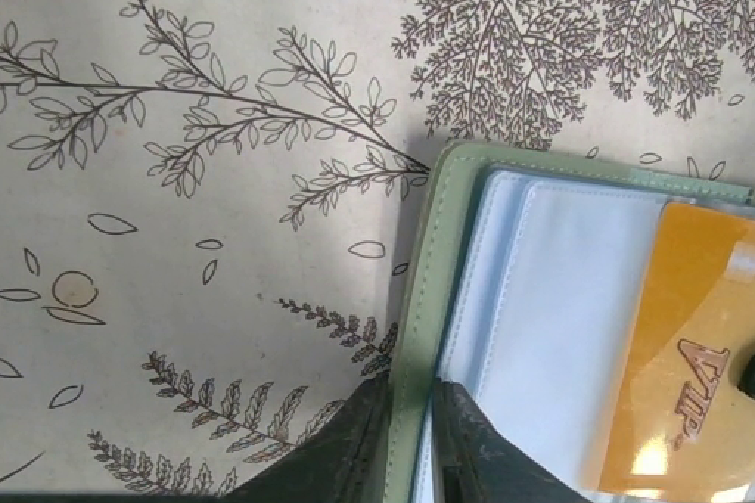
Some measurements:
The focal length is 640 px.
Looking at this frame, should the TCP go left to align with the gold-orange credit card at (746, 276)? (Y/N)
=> N.
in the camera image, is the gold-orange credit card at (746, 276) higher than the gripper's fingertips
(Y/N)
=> Y.
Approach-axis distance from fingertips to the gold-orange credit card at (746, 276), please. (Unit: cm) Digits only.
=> 3.8
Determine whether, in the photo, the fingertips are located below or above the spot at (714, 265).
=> Below.
